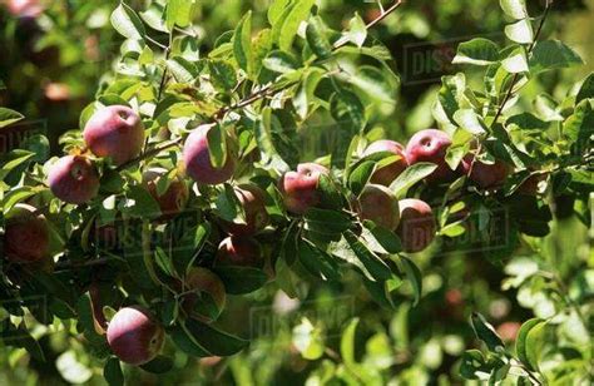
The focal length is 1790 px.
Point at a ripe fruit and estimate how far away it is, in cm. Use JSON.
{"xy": [114, 133], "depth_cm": 206.8}
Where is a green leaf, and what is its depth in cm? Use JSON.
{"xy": [214, 339], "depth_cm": 210.6}
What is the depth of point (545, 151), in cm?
223.1
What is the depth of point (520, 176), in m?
2.24
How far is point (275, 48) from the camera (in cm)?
202.9
